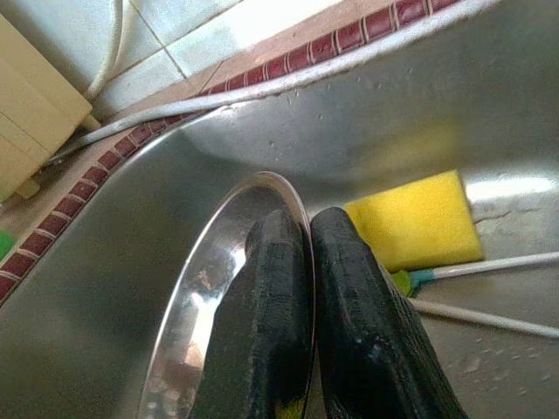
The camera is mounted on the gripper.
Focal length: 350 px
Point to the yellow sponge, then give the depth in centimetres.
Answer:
(415, 223), 26.0 cm
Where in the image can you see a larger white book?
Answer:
larger white book not visible
